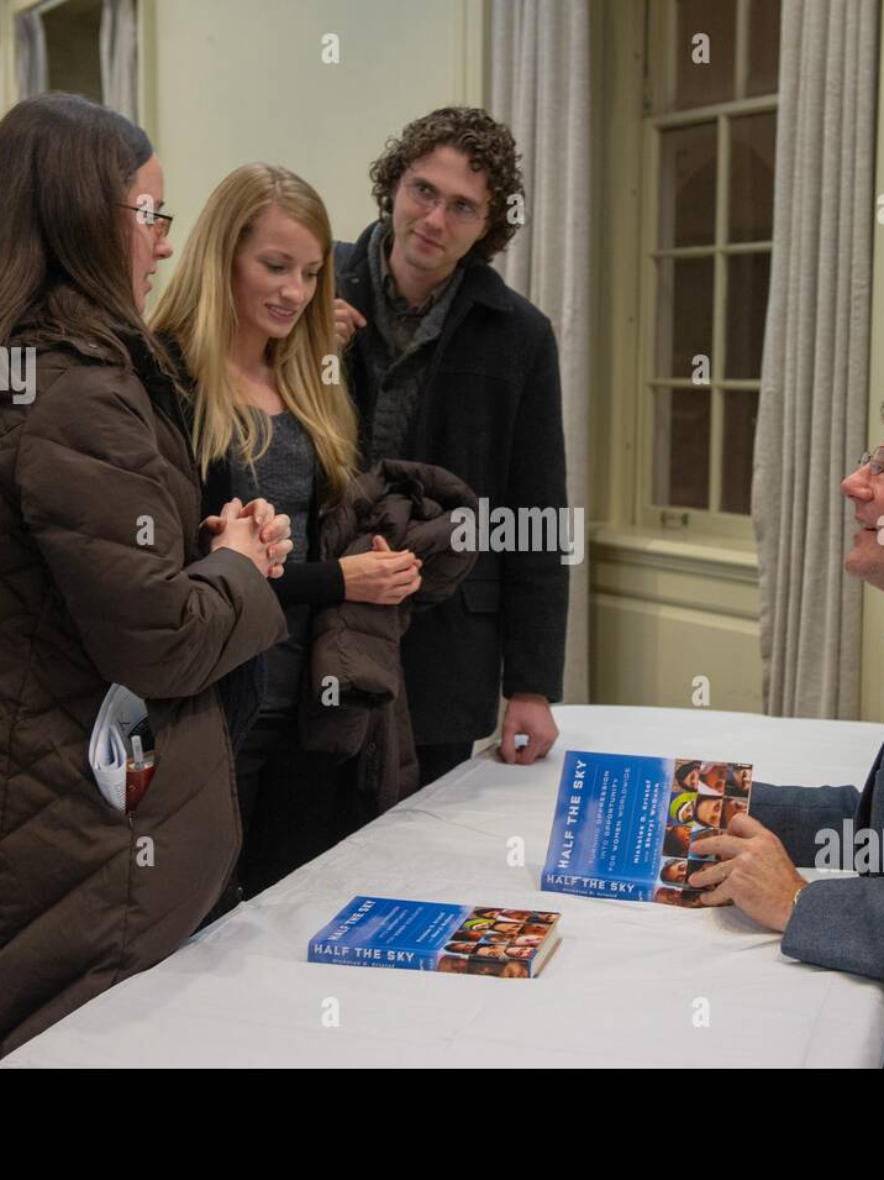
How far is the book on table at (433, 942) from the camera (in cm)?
157.0
